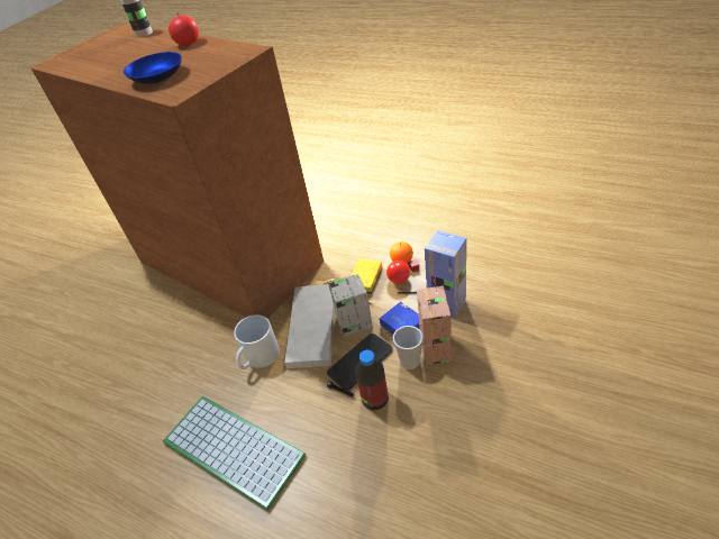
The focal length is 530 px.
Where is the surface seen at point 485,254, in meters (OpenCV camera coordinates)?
(0.348, -0.042, 1.473)

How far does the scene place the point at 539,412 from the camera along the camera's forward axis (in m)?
1.12

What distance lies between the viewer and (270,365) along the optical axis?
4.243 feet

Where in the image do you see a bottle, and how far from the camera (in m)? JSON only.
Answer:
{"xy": [371, 381], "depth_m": 1.094}

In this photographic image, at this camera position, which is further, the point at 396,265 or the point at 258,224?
the point at 396,265

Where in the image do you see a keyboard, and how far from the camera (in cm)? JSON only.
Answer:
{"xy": [235, 451], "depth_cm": 112.1}

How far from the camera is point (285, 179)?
1280 mm

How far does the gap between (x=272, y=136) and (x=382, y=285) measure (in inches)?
19.40

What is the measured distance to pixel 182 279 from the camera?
1.52 metres

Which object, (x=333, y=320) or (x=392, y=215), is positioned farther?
(x=392, y=215)

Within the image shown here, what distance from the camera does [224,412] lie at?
1.19 meters

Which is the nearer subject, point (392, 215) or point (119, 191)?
point (119, 191)

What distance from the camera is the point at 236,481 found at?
1074mm

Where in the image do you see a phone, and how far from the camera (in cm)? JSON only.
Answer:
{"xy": [349, 359], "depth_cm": 126.5}

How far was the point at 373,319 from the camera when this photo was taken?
4.450 feet

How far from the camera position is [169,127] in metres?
1.02

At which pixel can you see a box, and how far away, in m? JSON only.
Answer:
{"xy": [351, 304], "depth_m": 1.259}

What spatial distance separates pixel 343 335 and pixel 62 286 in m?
0.92

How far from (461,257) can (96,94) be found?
862 mm

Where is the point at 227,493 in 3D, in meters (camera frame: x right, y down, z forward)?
(-0.267, 0.454, 1.076)

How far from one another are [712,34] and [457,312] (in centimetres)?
185.0
